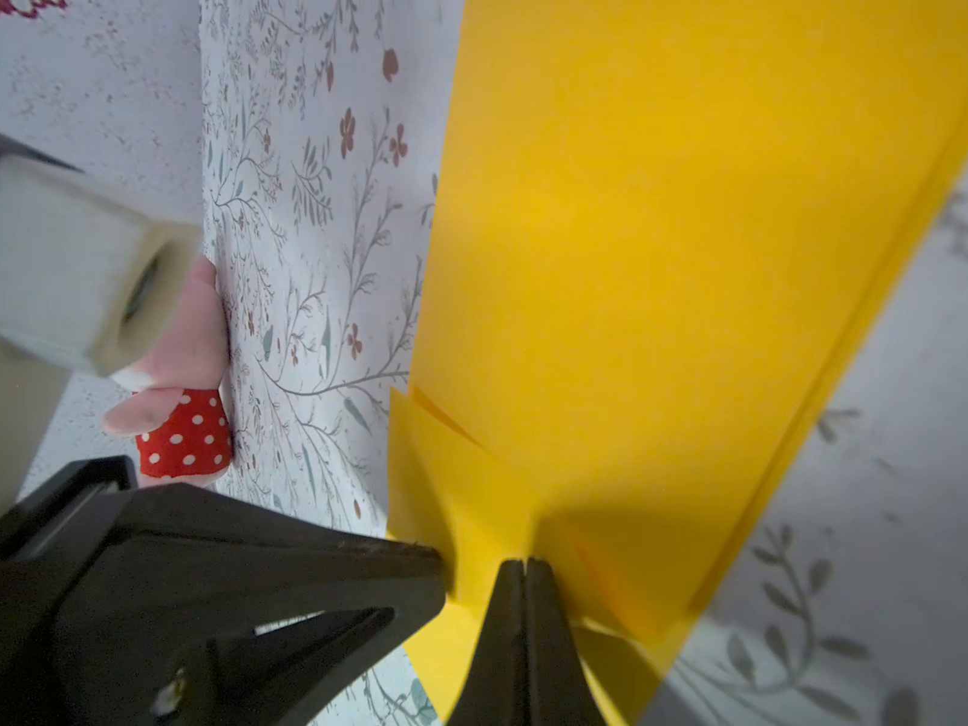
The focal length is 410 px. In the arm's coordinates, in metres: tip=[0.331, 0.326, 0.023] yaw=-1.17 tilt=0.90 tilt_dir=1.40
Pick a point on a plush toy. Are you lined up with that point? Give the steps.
Plush toy: pixel (173, 417)
Going straight down, the gripper lands at: (540, 575)
Gap right in the picture ≈ -0.376 m
Gap up in the picture ≈ -0.005 m (measured parallel to the ground, though from here the point appears above the landing spot)
Picture right, in the arm's axes = (cos(yaw), sin(yaw)) = (cos(-1.17), sin(-1.17)) = (0.390, -0.921)
Picture up, in the arm's axes = (-sin(yaw), cos(yaw)) = (0.921, 0.390)
Move = gap right * picture right + gap up * picture up = -0.376 * (0.390, -0.921) + (-0.005) * (0.921, 0.390) = (-0.151, 0.344) m
New position = tip + move = (0.331, 0.326) + (-0.151, 0.344) = (0.180, 0.670) m
Distance to move = sqrt((-0.151)^2 + 0.344^2) = 0.376 m
Lined up (within 0.02 m)? 0.376 >= 0.02, so no
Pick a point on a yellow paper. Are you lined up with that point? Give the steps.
Yellow paper: pixel (702, 164)
Going straight down, the gripper lands at: (540, 575)
Gap right in the picture ≈ 0.039 m
Gap up in the picture ≈ 0.079 m
Picture right, in the arm's axes = (cos(yaw), sin(yaw)) = (cos(-1.17), sin(-1.17)) = (0.390, -0.921)
Picture up, in the arm's axes = (-sin(yaw), cos(yaw)) = (0.921, 0.390)
Move = gap right * picture right + gap up * picture up = 0.039 * (0.390, -0.921) + 0.079 * (0.921, 0.390) = (0.088, -0.005) m
New position = tip + move = (0.331, 0.326) + (0.088, -0.005) = (0.419, 0.321) m
Distance to move = sqrt(0.088^2 + (-0.005)^2) = 0.088 m
Lined up (within 0.02 m)? 0.088 >= 0.02, so no
